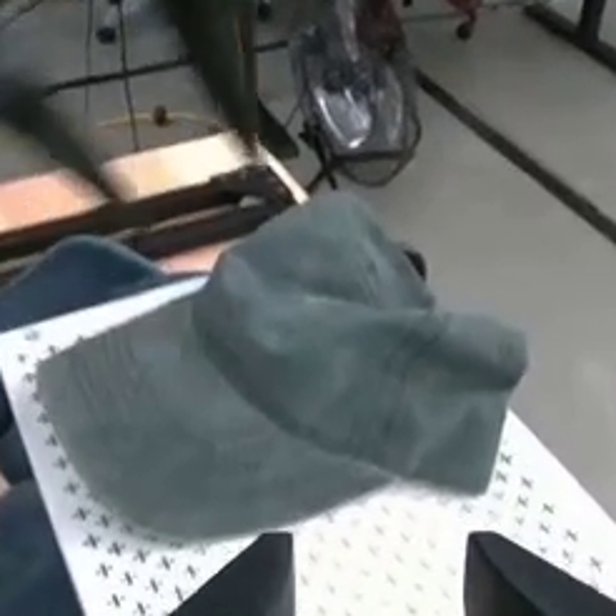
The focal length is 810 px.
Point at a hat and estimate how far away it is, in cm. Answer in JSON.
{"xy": [294, 389], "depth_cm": 35.1}
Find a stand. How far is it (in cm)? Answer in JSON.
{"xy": [574, 31], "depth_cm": 299.5}
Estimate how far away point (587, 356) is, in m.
1.874
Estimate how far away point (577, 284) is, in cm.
206.1
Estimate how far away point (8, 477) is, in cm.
51.7
